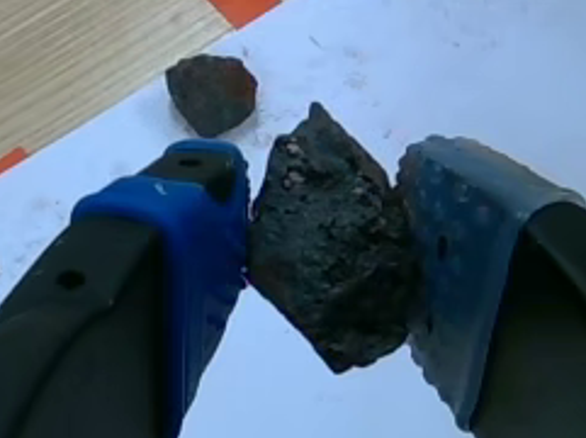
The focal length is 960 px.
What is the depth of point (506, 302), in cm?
11.4
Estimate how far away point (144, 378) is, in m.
0.112
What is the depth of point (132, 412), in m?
0.108
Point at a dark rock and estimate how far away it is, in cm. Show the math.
Position in the image: (331, 251)
Endpoints: (273, 302), (392, 191)
Apparent size = sqrt((392 - 273)**2 + (302 - 191)**2) = 163 px
Actual size ~ 2.3 cm
Depth = focal length * actual size / apparent size = 960 * 2.3 / 163 = 13.5 cm
